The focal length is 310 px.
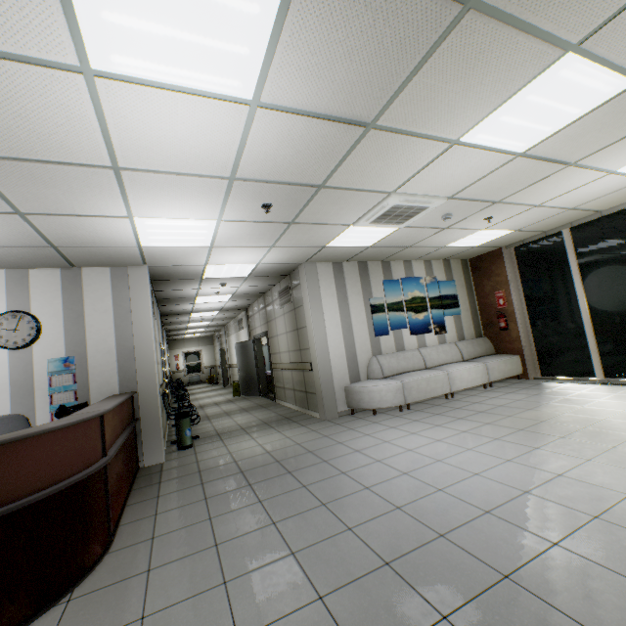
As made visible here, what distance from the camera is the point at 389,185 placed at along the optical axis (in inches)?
148

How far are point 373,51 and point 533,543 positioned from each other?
11.1 feet

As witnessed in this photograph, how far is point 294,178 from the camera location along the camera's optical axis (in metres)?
3.31

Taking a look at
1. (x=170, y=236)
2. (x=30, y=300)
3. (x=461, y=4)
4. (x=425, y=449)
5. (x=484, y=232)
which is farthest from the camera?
(x=484, y=232)

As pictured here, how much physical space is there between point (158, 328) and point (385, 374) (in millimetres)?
6106

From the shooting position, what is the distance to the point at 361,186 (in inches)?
145

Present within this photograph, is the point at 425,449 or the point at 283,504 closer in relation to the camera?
the point at 283,504

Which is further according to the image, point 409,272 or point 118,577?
point 409,272

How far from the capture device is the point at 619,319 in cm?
605

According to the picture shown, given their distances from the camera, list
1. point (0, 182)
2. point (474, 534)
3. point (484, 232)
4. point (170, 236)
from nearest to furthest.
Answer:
point (474, 534)
point (0, 182)
point (170, 236)
point (484, 232)

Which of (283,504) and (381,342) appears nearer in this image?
(283,504)

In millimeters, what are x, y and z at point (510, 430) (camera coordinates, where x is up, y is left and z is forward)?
(-1608, -2688, 4270)

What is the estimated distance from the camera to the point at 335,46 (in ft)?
6.24

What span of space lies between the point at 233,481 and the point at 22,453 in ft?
7.54

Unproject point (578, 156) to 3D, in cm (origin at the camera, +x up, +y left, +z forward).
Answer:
(186, -315, 371)

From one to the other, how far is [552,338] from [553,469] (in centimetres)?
525

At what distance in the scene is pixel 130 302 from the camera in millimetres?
5281

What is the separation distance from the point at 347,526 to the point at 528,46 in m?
3.78

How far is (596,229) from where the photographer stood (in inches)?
247

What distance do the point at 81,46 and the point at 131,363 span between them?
448 centimetres

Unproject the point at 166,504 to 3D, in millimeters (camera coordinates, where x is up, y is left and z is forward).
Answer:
(-2147, 1642, 3514)

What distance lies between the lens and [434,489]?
3.00 m

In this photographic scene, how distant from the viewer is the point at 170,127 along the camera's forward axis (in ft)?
7.75
